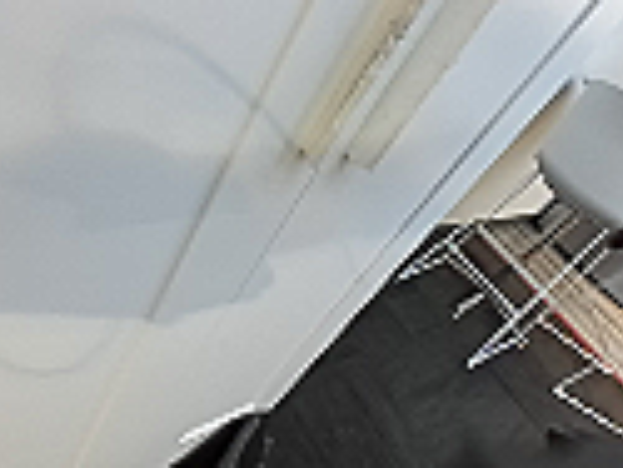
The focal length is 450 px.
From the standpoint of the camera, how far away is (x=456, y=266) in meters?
2.518

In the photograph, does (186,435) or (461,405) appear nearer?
(186,435)

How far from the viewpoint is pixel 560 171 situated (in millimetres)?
1646

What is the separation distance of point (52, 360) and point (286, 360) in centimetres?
53.8

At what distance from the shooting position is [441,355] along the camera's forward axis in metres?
1.833

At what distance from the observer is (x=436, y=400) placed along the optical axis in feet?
5.322

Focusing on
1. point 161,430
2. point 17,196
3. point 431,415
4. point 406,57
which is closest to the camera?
point 17,196

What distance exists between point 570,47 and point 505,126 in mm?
123

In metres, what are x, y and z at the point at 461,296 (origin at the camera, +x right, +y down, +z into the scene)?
(0.780, 0.326, 2.313)

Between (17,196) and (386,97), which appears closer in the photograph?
(17,196)

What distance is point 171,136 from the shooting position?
0.340m

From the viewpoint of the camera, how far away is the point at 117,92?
29.1 cm

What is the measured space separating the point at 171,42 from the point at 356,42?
14.9 cm

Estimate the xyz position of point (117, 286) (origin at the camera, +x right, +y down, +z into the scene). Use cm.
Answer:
(-18.7, 5.0, 43.0)

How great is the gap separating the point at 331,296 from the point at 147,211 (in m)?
0.459

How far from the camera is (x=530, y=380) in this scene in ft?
6.664

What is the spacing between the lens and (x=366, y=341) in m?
1.677

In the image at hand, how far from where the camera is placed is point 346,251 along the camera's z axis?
0.678 metres

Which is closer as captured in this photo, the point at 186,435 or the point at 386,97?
the point at 386,97

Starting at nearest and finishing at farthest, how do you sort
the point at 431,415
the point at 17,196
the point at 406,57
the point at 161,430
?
the point at 17,196
the point at 406,57
the point at 161,430
the point at 431,415

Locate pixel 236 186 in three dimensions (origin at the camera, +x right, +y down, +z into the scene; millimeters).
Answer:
(-70, -44, 424)

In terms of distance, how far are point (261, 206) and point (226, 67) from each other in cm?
17.3

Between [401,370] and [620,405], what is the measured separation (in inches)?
57.33
